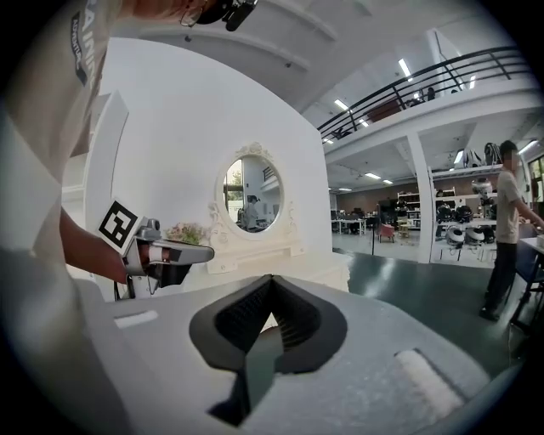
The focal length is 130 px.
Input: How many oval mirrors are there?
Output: There is one oval mirror.
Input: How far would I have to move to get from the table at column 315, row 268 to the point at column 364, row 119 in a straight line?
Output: 11.9 ft
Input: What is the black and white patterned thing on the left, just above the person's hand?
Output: It is a square marker with a black and white printed pattern.
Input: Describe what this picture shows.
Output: A black gripper is in the foreground of a large indoor workspace, with a white vanity and a curved white wall behind it, one person close by on the left and another standing on the right.
